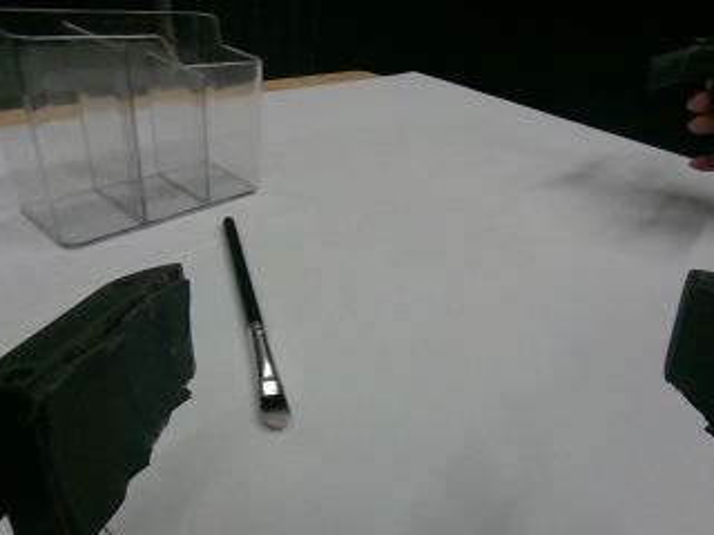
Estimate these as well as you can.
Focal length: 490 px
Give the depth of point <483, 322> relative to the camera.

Roughly 248 millimetres.

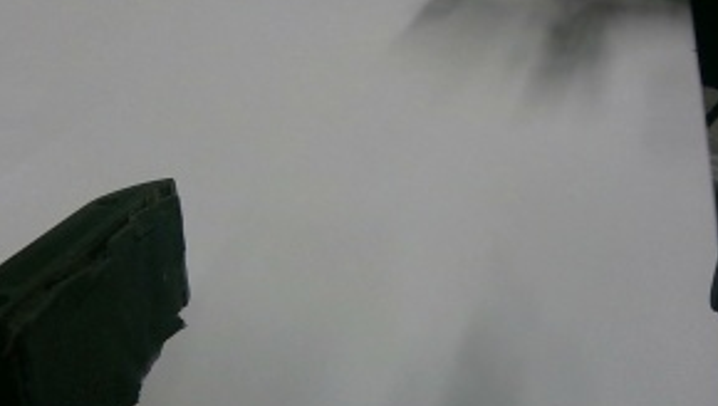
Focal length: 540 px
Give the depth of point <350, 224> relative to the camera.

Roughly 214 millimetres.

